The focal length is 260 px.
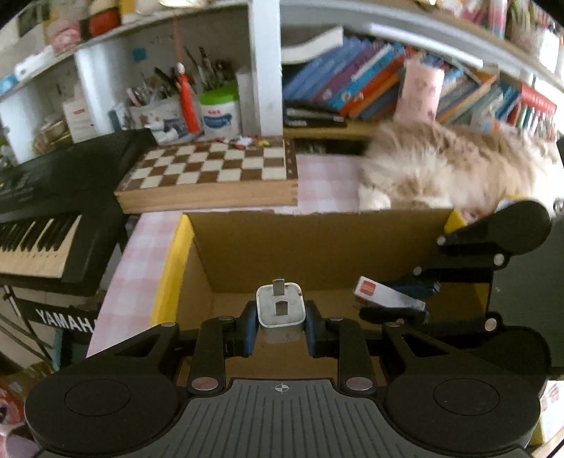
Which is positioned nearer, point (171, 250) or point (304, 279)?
point (171, 250)

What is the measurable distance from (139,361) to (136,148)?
1.598 ft

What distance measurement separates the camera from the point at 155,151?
425 mm

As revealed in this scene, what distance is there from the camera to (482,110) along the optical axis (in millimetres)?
447

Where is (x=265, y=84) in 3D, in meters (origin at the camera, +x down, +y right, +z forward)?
(-0.263, -0.031, 0.382)

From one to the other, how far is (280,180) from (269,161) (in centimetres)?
5.0

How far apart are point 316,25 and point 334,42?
20.3cm

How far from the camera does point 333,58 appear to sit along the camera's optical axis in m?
0.415

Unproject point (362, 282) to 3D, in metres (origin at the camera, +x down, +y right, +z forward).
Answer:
(0.027, 0.055, 0.179)

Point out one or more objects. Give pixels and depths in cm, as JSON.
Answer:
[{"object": "wooden chessboard", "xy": [211, 175], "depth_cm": 35.5}, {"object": "pink checked tabletop", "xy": [325, 183], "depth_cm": 41.6}, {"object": "open yellow box", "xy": [169, 267], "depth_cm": 16.2}, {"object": "white plug", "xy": [281, 309], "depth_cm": 13.2}]

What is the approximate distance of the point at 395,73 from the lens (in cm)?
41.7

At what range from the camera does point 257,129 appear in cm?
46.2

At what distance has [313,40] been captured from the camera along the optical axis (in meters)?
0.354

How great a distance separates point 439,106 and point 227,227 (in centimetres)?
56.7

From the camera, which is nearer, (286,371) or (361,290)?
(361,290)

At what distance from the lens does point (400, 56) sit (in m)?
0.393

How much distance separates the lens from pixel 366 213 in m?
0.195

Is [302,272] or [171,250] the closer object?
[171,250]
